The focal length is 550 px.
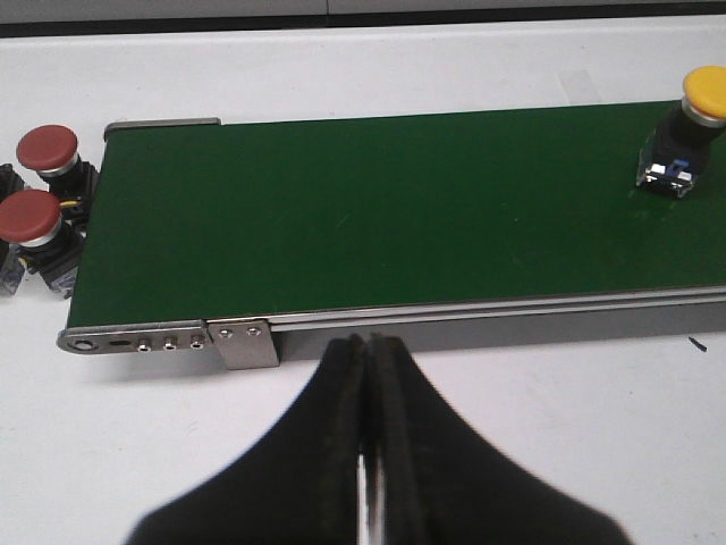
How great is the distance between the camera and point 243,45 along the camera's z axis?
534mm

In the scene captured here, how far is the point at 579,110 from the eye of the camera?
39.7cm

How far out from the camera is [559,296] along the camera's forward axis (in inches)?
12.55

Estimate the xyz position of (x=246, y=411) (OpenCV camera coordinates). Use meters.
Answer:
(-0.074, 0.103, 0.351)

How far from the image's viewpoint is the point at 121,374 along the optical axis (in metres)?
0.36

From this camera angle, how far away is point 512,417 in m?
0.35

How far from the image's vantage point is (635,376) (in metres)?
0.37

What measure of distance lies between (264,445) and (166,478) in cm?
29.4

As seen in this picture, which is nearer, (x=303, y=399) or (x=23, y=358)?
(x=303, y=399)

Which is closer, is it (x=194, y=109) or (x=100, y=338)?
(x=100, y=338)

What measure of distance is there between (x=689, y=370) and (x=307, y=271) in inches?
10.22

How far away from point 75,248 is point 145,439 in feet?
0.43

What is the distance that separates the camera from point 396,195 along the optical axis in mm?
356

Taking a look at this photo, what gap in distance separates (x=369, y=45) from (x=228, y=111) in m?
0.15

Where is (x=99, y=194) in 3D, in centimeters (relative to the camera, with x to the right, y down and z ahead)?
(-16.6, -3.3, 35.1)

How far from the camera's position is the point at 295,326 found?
0.32 metres

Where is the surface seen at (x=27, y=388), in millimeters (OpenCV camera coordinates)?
(-213, 90, 356)

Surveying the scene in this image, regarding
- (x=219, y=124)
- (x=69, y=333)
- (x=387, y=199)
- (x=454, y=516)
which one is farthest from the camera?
(x=219, y=124)

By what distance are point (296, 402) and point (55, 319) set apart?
0.35m

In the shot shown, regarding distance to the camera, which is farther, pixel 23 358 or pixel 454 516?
pixel 23 358

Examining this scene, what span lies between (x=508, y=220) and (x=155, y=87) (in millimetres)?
340

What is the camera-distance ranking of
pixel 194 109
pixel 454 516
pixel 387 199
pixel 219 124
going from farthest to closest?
pixel 194 109, pixel 219 124, pixel 387 199, pixel 454 516

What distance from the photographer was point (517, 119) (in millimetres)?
392
